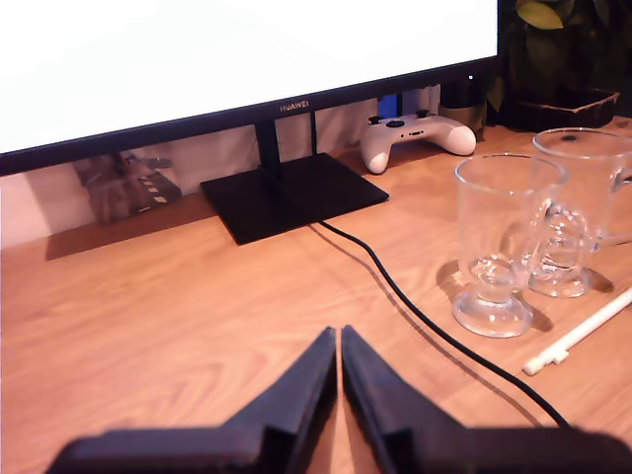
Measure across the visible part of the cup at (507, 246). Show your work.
Physical span ≈ 12.2 cm
Endpoints: (506, 337), (510, 154)
Apparent span = √((510 - 506)² + (337 - 154)²) = 183 px
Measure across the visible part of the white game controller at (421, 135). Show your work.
Physical span ≈ 14.1 cm
Endpoints: (362, 148), (466, 126)
Apparent span = √((466 - 362)² + (148 - 126)²) = 106 px
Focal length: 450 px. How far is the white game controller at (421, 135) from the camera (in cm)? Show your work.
Distance from the camera = focal length · physical span / apparent span = 450 · 14.1 / 106 = 59.9 cm
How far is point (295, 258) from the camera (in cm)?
40.7
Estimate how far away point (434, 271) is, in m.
0.37
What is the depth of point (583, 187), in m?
0.28
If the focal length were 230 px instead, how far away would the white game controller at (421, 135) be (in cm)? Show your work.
Distance from the camera = focal length · physical span / apparent span = 230 · 14.1 / 106 = 30.6 cm
